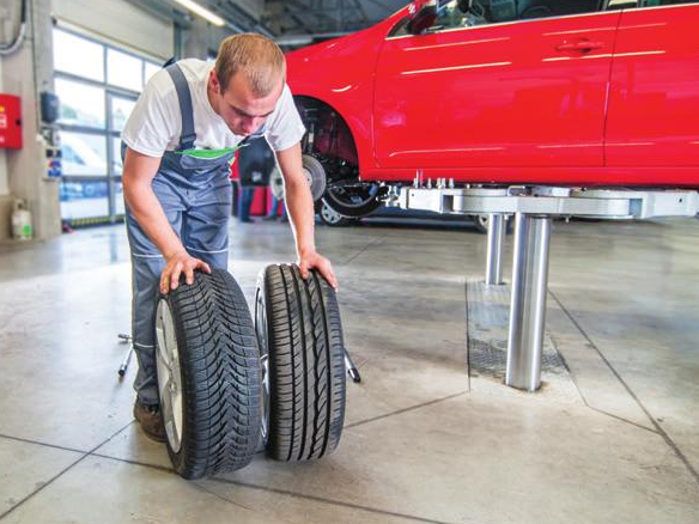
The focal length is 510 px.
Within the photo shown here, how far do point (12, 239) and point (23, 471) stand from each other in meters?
6.06

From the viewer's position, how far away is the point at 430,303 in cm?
355

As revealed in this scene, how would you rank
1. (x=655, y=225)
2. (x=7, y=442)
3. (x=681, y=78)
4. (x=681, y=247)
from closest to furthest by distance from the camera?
(x=7, y=442)
(x=681, y=78)
(x=681, y=247)
(x=655, y=225)

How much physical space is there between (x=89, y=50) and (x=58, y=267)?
513cm

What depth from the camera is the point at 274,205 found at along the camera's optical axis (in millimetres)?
9599

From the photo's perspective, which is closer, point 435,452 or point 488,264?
point 435,452

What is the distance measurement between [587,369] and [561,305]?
1249mm

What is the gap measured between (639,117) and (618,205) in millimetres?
695

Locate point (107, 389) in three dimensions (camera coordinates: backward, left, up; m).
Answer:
(-1.94, 0.95, -0.50)

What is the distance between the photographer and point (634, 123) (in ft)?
7.95

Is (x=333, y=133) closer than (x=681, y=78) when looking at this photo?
No

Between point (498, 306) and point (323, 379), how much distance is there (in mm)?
2407

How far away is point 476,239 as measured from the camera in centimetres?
715

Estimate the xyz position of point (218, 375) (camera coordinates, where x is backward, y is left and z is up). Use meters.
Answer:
(-1.23, 0.32, -0.27)

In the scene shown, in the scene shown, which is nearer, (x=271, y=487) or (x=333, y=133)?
(x=271, y=487)

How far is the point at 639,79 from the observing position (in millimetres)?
2377

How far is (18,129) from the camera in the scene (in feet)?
20.2

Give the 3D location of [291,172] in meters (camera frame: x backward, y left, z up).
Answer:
(-1.56, 0.18, 0.28)

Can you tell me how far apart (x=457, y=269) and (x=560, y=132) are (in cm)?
240

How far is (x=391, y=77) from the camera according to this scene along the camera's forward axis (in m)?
2.75

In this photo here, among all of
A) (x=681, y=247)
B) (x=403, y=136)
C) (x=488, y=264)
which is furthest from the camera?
(x=681, y=247)

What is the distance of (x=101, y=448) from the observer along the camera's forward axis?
4.96 ft

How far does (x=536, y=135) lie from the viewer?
2576 millimetres
